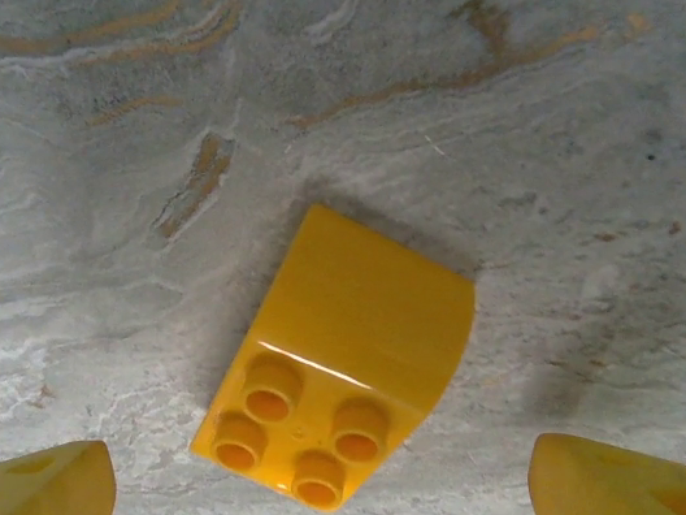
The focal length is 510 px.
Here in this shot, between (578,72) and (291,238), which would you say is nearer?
(578,72)

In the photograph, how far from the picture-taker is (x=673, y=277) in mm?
82

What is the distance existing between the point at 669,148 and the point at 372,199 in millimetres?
42

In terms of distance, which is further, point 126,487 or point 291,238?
point 126,487

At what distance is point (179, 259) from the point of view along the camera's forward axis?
9.6 cm

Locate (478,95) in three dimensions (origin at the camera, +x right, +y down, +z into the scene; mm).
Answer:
(19, -23, 73)

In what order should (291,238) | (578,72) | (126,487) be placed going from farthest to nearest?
(126,487)
(291,238)
(578,72)

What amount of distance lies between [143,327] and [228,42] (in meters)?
0.063

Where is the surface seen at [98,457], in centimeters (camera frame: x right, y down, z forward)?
(-4.3, 3.5, 8.6)

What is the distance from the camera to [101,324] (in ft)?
0.356

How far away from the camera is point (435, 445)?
111 millimetres

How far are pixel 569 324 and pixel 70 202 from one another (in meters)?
0.093

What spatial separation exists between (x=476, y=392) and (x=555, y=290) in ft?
0.089

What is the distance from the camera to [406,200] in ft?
0.271

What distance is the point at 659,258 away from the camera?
0.266 feet

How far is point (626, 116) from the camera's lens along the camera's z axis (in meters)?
0.071

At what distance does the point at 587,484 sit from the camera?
0.252 ft

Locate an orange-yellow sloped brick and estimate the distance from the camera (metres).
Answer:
(335,355), 0.078 metres
